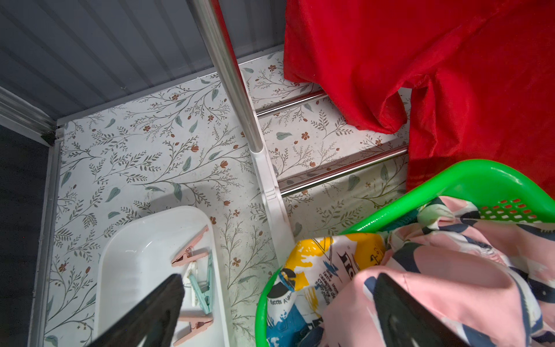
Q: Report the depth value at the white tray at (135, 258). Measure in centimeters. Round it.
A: About 32 centimeters from the camera.
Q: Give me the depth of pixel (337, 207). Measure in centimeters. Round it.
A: About 33 centimeters.
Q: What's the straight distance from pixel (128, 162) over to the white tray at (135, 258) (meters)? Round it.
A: Roughly 0.19 meters in a straight line.
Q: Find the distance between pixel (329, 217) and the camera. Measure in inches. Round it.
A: Depth: 13 inches.
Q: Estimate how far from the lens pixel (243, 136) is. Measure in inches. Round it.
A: Close to 16 inches.
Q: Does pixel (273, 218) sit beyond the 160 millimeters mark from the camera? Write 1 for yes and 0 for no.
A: 1
